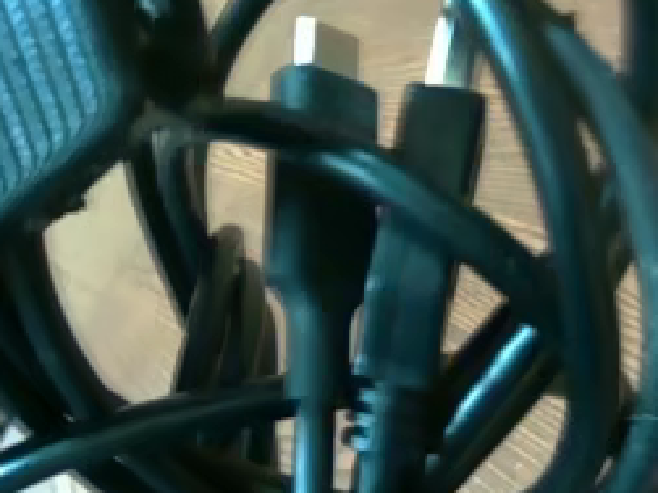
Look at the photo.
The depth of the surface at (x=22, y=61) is 6.4 centimeters.
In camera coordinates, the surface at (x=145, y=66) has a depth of 6.3 centimeters.
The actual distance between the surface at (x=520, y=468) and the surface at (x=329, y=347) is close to 31.8 centimeters.
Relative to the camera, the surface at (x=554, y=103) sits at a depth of 7.9 centimeters.
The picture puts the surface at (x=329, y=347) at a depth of 9.1 centimeters.
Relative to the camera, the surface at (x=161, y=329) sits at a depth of 79.6 centimeters.
